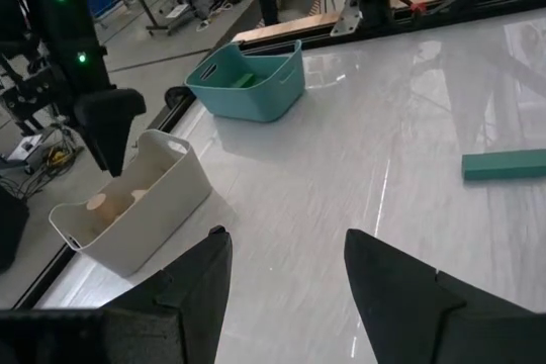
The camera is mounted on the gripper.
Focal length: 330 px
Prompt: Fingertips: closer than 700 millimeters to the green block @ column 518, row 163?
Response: yes

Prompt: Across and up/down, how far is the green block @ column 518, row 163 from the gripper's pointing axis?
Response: 242 millimeters right, 33 millimeters down

